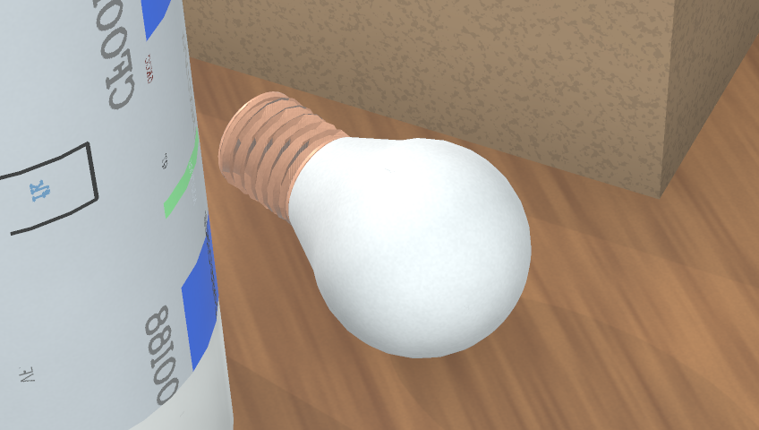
Tell me how far into the scene the bulb at pixel (387, 225) sits, measured from the camera. Answer in centimetres. Write numbers in words.
Forty-five centimetres.

How far is the surface at (244, 154) away from the bulb at pixel (387, 225) in centimetres? Write numbers in words.
Six centimetres.

Work out how much farther the surface at (244, 154) lies from the camera than the surface at (69, 38) does. Answer in centimetres. Write numbers in words.
Fourteen centimetres.

What is the distance between the camera and the surface at (654, 151) in centimetres? Write numbers in words.
Fifty-one centimetres.

